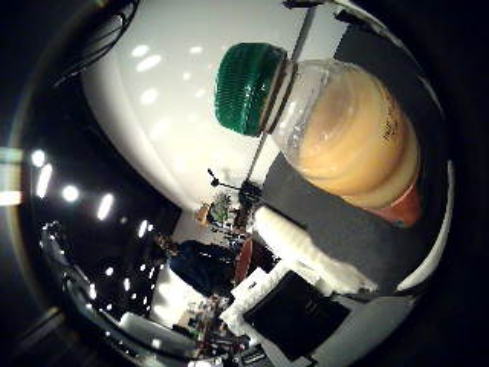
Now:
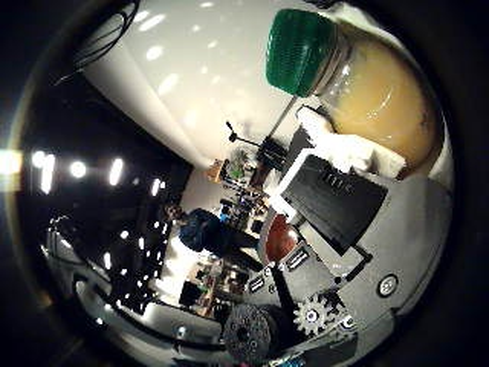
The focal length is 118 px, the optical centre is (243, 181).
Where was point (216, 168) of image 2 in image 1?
[203, 211]
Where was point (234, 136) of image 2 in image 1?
[216, 182]
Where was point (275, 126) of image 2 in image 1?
[251, 168]
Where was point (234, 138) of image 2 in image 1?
[216, 183]
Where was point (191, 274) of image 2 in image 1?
[182, 321]
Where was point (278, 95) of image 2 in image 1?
[251, 143]
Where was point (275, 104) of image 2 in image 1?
[247, 152]
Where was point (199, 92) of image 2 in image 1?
[185, 143]
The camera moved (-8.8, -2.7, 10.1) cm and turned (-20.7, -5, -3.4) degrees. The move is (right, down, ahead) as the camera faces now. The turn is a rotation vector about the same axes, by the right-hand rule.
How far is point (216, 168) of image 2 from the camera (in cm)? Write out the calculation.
Same point in image 1: (203, 211)
Lens distortion: small
Corrected for the turn = (203, 211) rotated by (20.7, 5, 3.4) degrees = (215, 165)
Shift in y = 165 - 168 = -3 px, too small to triangulate
Depth: about 276.8 cm
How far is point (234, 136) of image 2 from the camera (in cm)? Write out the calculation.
Same point in image 1: (216, 182)
Lens distortion: small
Corrected for the turn = (216, 182) rotated by (20.7, 5, 3.4) degrees = (227, 136)
Shift in x = 227 - 234 = -7 px, too small to triangulate
Depth: about 116.2 cm
